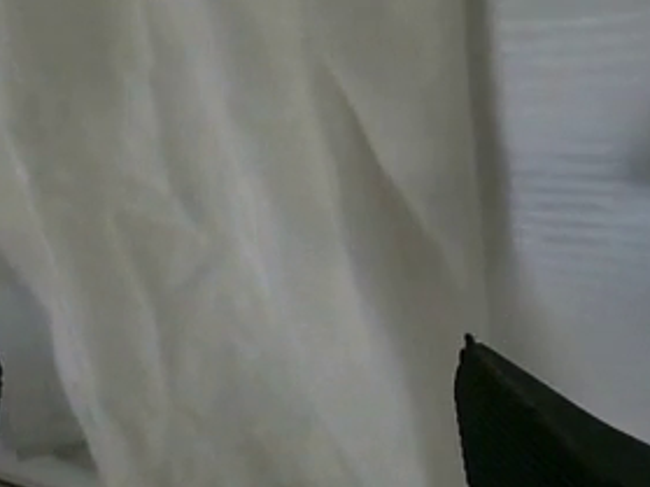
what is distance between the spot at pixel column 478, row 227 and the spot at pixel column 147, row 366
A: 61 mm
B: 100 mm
B: 100 mm

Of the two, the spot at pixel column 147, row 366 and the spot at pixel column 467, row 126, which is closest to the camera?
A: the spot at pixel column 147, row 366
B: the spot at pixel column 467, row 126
B: the spot at pixel column 467, row 126

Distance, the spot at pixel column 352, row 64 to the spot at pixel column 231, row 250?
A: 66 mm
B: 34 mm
A: 66 mm

